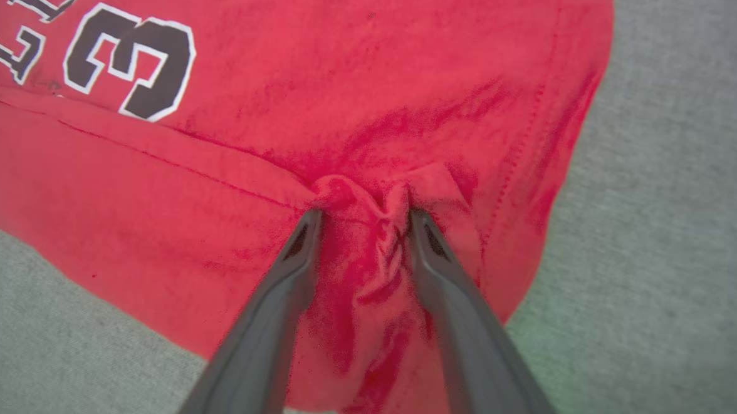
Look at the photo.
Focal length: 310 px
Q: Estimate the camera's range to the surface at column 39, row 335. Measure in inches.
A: about 5.1 inches
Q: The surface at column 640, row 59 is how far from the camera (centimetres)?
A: about 10.5 centimetres
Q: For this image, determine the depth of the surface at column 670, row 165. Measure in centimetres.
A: about 9.9 centimetres
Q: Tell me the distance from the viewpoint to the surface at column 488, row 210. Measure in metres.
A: about 0.102 metres
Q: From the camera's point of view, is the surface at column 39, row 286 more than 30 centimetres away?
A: no
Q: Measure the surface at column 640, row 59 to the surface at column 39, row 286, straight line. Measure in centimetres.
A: about 26.3 centimetres
